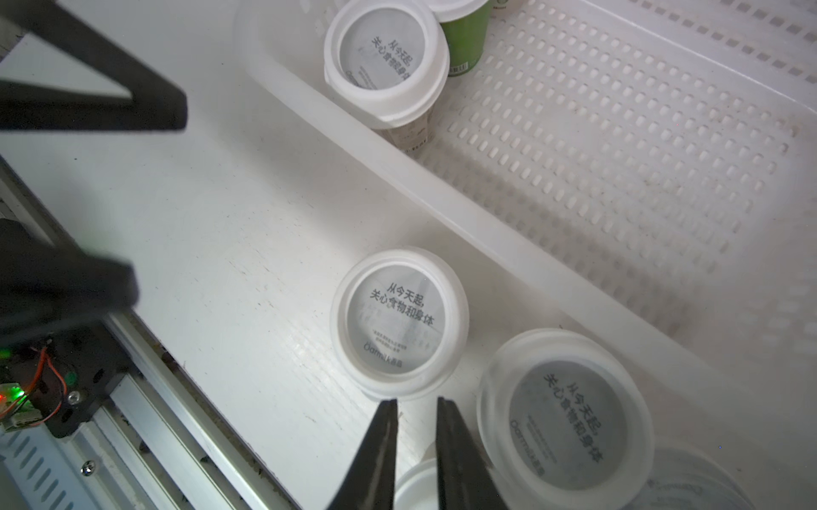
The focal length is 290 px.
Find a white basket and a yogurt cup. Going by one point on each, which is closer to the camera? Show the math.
White basket: at (619, 156), depth ≈ 21.7 cm
Yogurt cup: at (387, 60), depth ≈ 16.6 cm
Depths: 16.6 < 21.7
Closer: yogurt cup
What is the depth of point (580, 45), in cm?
23.6
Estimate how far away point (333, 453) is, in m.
0.205
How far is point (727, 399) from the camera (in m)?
0.092
